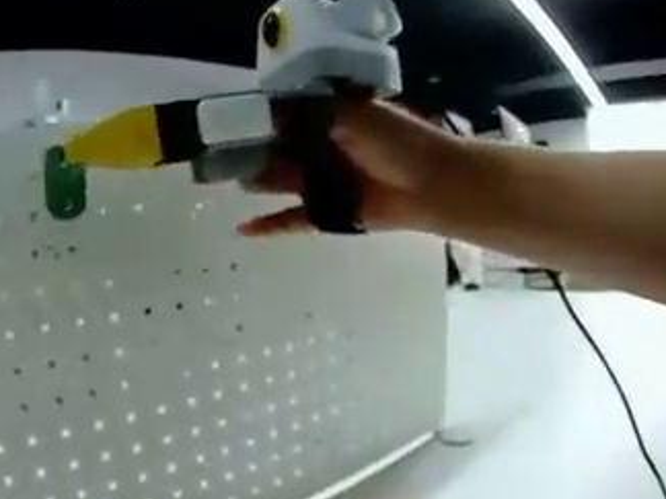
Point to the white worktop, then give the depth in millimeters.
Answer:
[551,487], 381 millimeters

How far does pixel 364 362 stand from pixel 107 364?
0.881 ft

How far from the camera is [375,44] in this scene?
0.226 m

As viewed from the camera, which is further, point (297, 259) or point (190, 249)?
point (297, 259)

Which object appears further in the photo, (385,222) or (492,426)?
(492,426)

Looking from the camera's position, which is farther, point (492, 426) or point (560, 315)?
point (560, 315)

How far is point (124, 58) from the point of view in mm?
2593

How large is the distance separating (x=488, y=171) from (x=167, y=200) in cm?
22.2

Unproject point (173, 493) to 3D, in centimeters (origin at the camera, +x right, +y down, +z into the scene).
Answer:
(-12.3, 19.5, 29.3)

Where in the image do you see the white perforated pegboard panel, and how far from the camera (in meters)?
[122, 366], 0.275 meters

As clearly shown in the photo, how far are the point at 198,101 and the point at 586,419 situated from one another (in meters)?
0.636

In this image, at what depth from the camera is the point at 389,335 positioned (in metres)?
0.481

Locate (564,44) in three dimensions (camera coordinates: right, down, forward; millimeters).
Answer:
(2039, -1794, 3072)

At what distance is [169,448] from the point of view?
0.295 meters

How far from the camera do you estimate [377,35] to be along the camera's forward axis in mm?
226

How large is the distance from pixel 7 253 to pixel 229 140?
17.2cm

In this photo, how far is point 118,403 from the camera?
0.887 feet

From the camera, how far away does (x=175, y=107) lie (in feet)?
0.591

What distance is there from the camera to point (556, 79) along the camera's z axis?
4.217 metres
